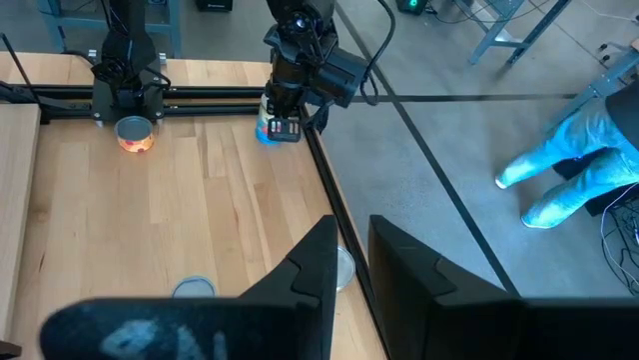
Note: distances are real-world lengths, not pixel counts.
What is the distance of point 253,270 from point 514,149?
8.413 ft

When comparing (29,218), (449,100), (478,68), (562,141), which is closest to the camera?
(29,218)

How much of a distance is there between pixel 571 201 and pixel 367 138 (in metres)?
1.231

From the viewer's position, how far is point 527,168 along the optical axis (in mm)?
2041

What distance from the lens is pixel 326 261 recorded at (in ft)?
0.245

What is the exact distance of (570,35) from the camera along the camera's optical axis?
13.060 ft

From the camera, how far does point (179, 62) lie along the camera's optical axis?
793 millimetres

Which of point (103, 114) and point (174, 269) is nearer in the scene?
point (174, 269)

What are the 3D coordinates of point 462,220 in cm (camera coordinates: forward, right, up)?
(192.4, 85.4, -25.3)

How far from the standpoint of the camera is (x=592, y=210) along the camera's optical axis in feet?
7.485

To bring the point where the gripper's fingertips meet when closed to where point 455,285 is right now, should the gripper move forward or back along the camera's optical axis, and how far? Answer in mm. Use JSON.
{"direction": "back", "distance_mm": 46}

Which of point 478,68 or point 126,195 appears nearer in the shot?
point 126,195

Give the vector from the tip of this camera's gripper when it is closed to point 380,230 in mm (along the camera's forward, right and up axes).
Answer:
(-15, 7, 3)

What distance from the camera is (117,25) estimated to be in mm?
513

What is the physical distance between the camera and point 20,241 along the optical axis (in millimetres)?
445

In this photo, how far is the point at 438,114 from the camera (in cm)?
248.3

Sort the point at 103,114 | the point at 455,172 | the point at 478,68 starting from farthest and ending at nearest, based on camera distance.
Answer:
the point at 478,68, the point at 455,172, the point at 103,114

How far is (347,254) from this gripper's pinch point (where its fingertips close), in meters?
0.418

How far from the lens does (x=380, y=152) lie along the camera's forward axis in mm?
2059

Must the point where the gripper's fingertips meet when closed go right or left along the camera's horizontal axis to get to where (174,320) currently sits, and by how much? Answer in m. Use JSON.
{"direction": "left", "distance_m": 0.026}

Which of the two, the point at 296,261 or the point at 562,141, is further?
the point at 562,141

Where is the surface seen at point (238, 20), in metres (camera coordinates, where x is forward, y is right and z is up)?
(2.441, -0.613, 1.189)

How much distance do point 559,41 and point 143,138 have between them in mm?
5122

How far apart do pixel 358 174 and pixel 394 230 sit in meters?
1.818

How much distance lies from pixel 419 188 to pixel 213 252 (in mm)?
1624

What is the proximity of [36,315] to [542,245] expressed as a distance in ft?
7.786

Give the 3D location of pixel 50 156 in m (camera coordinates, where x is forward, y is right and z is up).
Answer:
(0.568, -0.476, 0.038)
